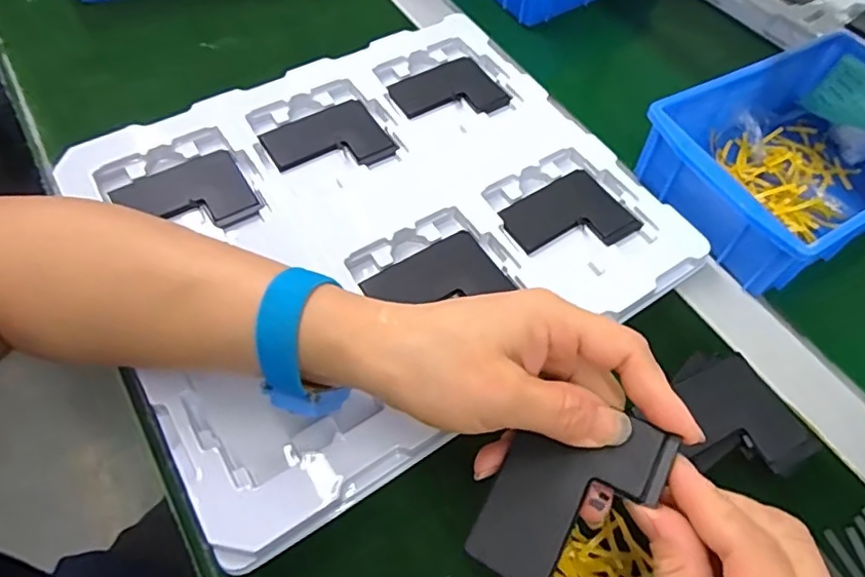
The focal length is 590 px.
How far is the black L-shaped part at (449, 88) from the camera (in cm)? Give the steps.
Endpoints: (388, 95), (503, 88)
Real span: about 8.8 cm
Apparent span = sqrt((503 - 388)^2 + (95 - 88)^2) = 115 px
Distance from the camera = focal length * real span / apparent span = 590 * 8.8 / 115 = 45.1 cm
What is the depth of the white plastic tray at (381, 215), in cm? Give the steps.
Endpoints: (207, 545), (691, 222)
Real span: about 36.9 cm
Apparent span = sqrt((691 - 207)^2 + (545 - 222)^2) = 582 px
Distance from the camera = focal length * real span / apparent span = 590 * 36.9 / 582 = 37.4 cm
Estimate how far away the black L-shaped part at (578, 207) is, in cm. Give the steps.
Endpoints: (520, 247), (614, 197)
Real span: about 7.0 cm
Apparent span = sqrt((614 - 520)^2 + (247 - 197)^2) = 106 px
Distance from the camera = focal length * real span / apparent span = 590 * 7.0 / 106 = 39.0 cm
